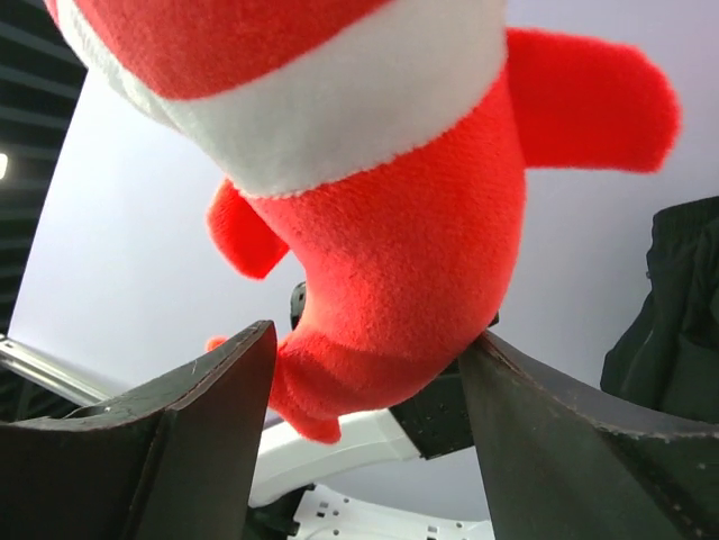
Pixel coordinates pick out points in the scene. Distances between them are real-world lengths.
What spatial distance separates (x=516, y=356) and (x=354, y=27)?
0.082 metres

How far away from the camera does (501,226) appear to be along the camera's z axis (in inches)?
3.79

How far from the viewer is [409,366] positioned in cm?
11.4

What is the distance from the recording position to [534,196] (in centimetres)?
60.1

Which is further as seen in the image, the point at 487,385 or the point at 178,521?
the point at 487,385

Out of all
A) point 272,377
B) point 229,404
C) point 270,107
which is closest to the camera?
point 270,107

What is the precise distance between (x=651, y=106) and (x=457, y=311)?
0.062 metres

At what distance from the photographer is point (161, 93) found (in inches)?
3.22

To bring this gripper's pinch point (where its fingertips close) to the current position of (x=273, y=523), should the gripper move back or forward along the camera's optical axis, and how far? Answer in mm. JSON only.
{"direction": "forward", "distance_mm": 249}

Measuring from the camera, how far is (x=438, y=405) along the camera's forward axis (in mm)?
288

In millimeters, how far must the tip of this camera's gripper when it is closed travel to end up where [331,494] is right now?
351

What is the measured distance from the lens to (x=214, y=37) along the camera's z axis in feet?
0.231

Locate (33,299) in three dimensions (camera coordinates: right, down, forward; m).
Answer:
(-0.616, 0.042, 0.801)

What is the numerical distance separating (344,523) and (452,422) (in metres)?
0.197

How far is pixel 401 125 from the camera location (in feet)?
0.257

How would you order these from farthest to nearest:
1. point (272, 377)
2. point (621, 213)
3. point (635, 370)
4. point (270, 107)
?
point (621, 213) → point (635, 370) → point (272, 377) → point (270, 107)

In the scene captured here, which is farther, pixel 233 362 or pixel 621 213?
pixel 621 213

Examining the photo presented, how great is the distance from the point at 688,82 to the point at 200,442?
2.295ft

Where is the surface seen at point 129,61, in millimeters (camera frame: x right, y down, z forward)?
(-43, -38, 78)

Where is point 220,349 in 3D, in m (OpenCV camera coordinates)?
(-0.038, 0.019, 0.115)

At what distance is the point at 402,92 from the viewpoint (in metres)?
0.074

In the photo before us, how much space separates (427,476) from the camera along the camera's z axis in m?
0.704

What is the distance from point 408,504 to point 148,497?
741 mm

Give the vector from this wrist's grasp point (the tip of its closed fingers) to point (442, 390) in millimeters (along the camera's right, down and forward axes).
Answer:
(48, 55, 134)

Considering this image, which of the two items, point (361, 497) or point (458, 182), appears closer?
point (458, 182)

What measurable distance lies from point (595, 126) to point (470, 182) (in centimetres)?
3.8

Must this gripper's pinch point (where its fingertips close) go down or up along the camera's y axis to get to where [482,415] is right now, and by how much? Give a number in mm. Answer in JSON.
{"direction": "down", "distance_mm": 19}
